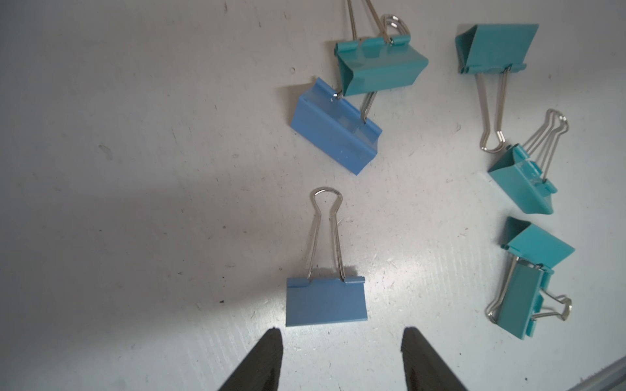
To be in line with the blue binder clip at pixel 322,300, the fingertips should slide 0.5 cm to the left.
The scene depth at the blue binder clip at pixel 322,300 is 13.9 cm.
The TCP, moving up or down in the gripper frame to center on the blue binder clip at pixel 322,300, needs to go 2.3 cm down.
